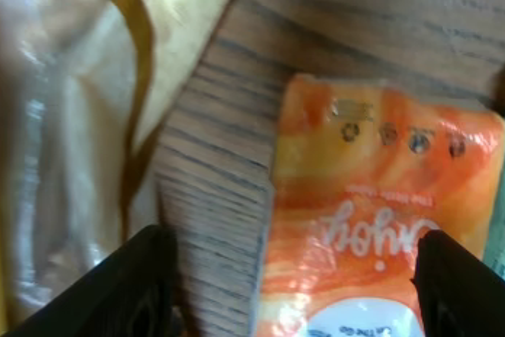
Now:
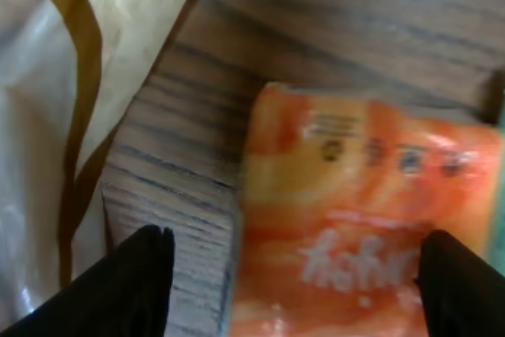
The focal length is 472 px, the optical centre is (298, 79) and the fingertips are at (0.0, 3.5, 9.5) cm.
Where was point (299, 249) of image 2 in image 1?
[321, 218]
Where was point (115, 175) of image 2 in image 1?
[166, 154]
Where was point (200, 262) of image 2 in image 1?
[239, 232]
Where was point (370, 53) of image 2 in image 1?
[390, 47]
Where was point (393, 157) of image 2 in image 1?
[405, 139]
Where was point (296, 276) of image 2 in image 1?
[319, 241]
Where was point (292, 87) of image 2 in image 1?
[316, 77]
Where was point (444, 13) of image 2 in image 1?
[459, 11]
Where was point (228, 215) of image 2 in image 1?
[262, 191]
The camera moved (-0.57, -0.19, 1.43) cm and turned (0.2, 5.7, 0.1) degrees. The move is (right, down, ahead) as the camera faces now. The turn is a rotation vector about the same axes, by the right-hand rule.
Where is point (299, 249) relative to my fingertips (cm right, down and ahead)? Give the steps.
In image 1: (321, 218)
Lens distortion: small
Corrected for the turn = (321, 218) rotated by (-0.2, -5.7, -0.1) degrees = (274, 220)
Shift in y = 220 - 249 = -29 px
Pixels from centre = 220 - 79 = 141 px
Depth = (focal length × move down - pixels from centre × move ahead) / shift = (472 × (-0.19) - 141 × 1.43) / (-29) = (-89.68 - 201.63) / (-29) = -291.31 / (-29) = 10.0 cm
Right of the camera = (x - centre x) × depth / focal length = (299 - 298) × 10.0 / 472 = 0.0 cm
Down from the camera = (y - centre y) × depth / focal length = (249 - 79) × 10.0 / 472 = 3.6 cm
Offset = (right, down, depth) - fingertips = (0.0, 3.6, 10.0) - (0.0, 3.5, 9.5) = (0.0, 0.1, 0.5) cm
Is that point where the fingertips would close? yes
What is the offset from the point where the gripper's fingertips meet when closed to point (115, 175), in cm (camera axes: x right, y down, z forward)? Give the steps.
In image 1: (166, 154)
Lens distortion: small
Corrected for the turn = (166, 154) rotated by (-0.2, -5.7, -0.1) degrees = (114, 159)
Shift in y = 159 - 175 = -16 px
Pixels from centre = 159 - 79 = 80 px
Depth = (focal length × move down - pixels from centre × move ahead) / shift = (472 × (-0.19) - 80 × 1.43) / (-16) = (-89.68 - 114.4) / (-16) = -204.08 / (-16) = 12.8 cm
Right of the camera = (x - centre x) × depth / focal length = (115 - 298) × 12.8 / 472 = -5.0 cm
Down from the camera = (y - centre y) × depth / focal length = (175 - 79) × 12.8 / 472 = 2.6 cm
Offset = (right, down, depth) - fingertips = (-5.0, 2.6, 12.8) - (0.0, 3.5, 9.5) = (-5.0, -0.9, 3.3) cm
Is that point where the fingertips would close? no
